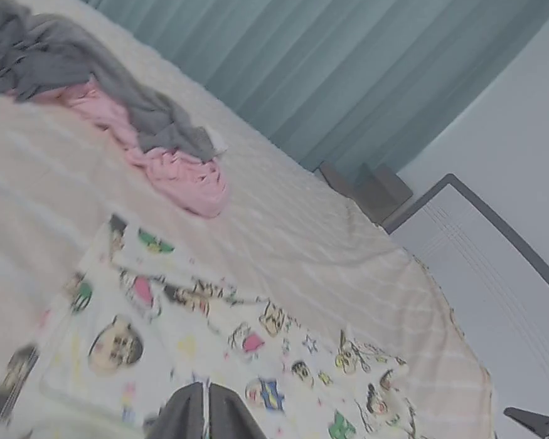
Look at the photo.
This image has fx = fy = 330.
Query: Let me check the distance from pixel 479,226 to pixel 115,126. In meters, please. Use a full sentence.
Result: The distance of pixel 479,226 from pixel 115,126 is about 1.437 m.
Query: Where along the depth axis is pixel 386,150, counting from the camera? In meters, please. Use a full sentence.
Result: Pixel 386,150 sits 1.762 m from the camera.
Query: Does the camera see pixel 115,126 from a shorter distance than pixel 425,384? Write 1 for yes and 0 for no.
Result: 1
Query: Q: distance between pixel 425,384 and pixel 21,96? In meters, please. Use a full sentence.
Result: The 3D distance between pixel 425,384 and pixel 21,96 comes to 0.883 m.
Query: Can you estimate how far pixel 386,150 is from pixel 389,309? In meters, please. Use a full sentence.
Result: distance from pixel 389,309 to pixel 386,150 is roughly 1.182 m
